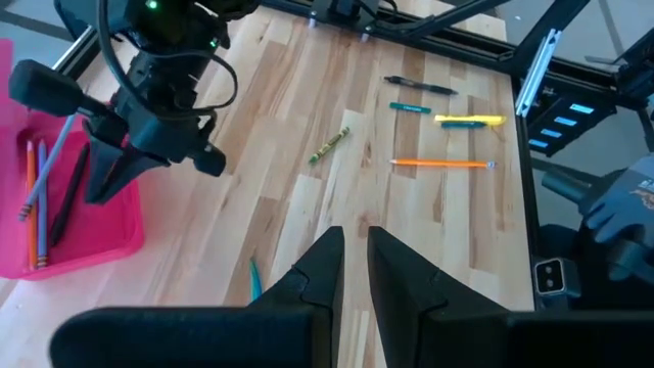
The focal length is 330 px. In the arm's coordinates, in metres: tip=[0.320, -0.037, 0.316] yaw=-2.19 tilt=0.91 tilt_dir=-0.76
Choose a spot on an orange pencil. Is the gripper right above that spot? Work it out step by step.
Orange pencil: pixel (32, 237)
Spot straight below the gripper: (293, 346)
Gap right in the picture ≈ -0.309 m
Gap up in the picture ≈ 0.108 m
Picture right, in the arm's axes = (cos(yaw), sin(yaw)) = (cos(-2.19), sin(-2.19)) = (-0.580, -0.814)
Picture up, in the arm's axes = (-sin(yaw), cos(yaw)) = (0.814, -0.580)
Move = gap right · picture right + gap up · picture up = -0.309 · (-0.580, -0.814) + 0.108 · (0.814, -0.580) = (0.267, 0.189) m
Target = tip + move = (0.320, -0.037) + (0.267, 0.189) = (0.587, 0.152) m
Length of the move = √(0.267² + 0.189²) = 0.327 m
Lined up (within 0.02 m)? 0.327 ≥ 0.02, so no
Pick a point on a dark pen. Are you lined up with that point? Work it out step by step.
Dark pen: pixel (67, 199)
Spot straight below the gripper: (293, 346)
Gap right in the picture ≈ -0.288 m
Gap up in the picture ≈ 0.158 m
Picture right, in the arm's axes = (cos(yaw), sin(yaw)) = (cos(-2.19), sin(-2.19)) = (-0.580, -0.814)
Picture up, in the arm's axes = (-sin(yaw), cos(yaw)) = (0.814, -0.580)
Move = gap right · picture right + gap up · picture up = -0.288 · (-0.580, -0.814) + 0.158 · (0.814, -0.580) = (0.296, 0.143) m
Target = tip + move = (0.320, -0.037) + (0.296, 0.143) = (0.616, 0.106) m
Length of the move = √(0.296² + 0.143²) = 0.329 m
Lined up (within 0.02 m)? 0.329 ≥ 0.02, so no
